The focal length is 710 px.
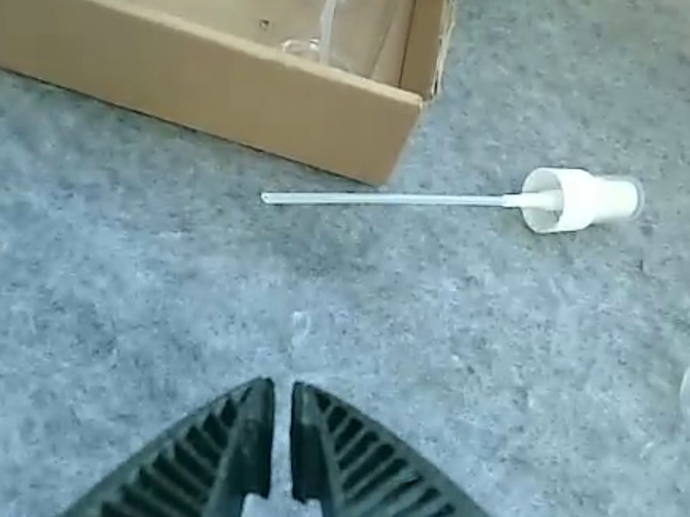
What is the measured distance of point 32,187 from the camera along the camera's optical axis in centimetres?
21.1

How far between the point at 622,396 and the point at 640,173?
109mm

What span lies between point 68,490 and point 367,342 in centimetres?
9.0

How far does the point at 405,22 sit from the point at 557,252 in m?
0.121

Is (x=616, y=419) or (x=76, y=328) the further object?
(x=616, y=419)

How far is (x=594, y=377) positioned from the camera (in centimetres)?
22.8

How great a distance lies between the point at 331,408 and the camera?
11.6 cm

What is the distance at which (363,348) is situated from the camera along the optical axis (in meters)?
0.210

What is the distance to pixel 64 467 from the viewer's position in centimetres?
16.8

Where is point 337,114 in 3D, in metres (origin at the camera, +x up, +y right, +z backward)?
(0.045, -0.002, -0.224)

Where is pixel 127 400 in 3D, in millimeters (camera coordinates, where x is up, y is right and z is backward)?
(-37, -56, -182)

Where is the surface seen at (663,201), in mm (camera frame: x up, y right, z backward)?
(23, 127, -289)

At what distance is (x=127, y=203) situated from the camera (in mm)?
217

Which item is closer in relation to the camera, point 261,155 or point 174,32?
point 174,32

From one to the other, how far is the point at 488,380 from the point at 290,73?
0.361 feet

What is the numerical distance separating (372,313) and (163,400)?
2.68 inches

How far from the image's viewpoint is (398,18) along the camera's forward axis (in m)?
0.307

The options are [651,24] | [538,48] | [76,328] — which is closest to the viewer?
[76,328]

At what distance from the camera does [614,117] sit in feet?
1.023

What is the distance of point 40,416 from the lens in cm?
17.4

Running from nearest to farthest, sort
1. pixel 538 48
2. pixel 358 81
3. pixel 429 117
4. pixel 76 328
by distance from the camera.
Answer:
pixel 76 328 < pixel 358 81 < pixel 429 117 < pixel 538 48

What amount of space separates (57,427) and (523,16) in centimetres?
27.6

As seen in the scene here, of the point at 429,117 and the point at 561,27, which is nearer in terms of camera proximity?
the point at 429,117
